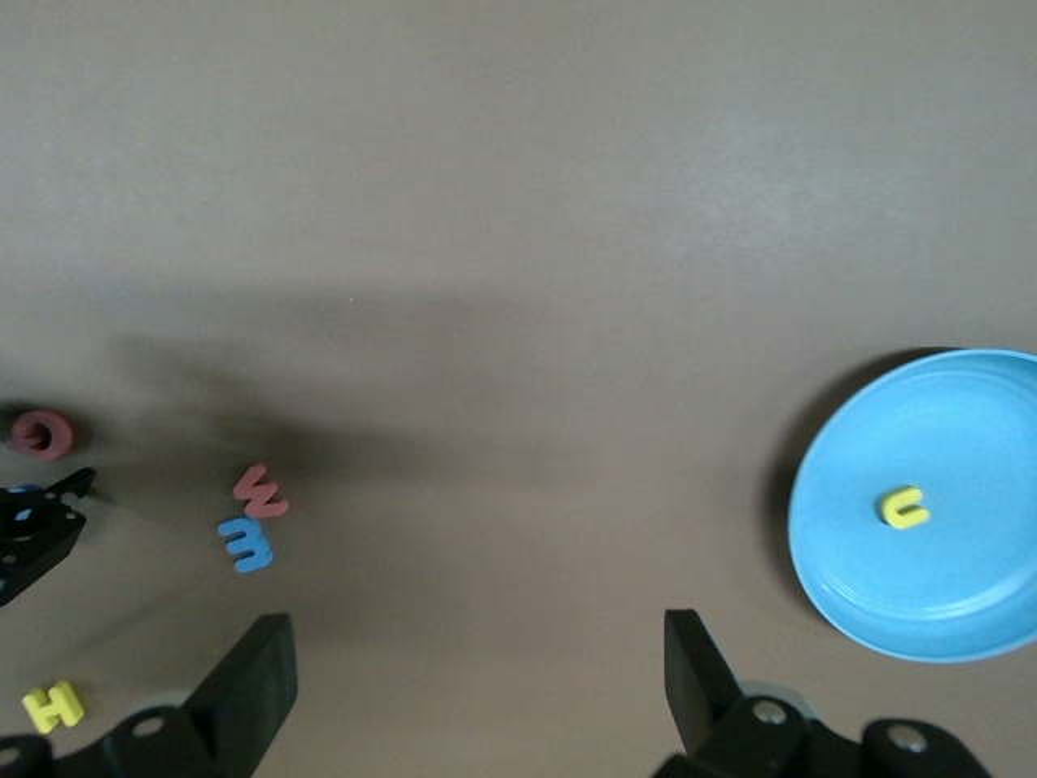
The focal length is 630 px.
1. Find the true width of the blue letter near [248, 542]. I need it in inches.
A gripper closing on the blue letter near [248, 542] needs an opening of about 1.1 inches.
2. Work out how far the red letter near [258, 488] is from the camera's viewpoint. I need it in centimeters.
The red letter near [258, 488] has a depth from the camera of 39.7 centimeters.
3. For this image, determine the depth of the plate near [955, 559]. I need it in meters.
Seen from the camera, the plate near [955, 559] lies at a depth of 0.393 meters.
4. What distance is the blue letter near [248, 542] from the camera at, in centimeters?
The z-distance from the camera to the blue letter near [248, 542] is 40.6 centimeters.
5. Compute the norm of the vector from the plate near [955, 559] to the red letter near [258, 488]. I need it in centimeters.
In the real scene, the plate near [955, 559] and the red letter near [258, 488] are separated by 44.4 centimeters, point to point.
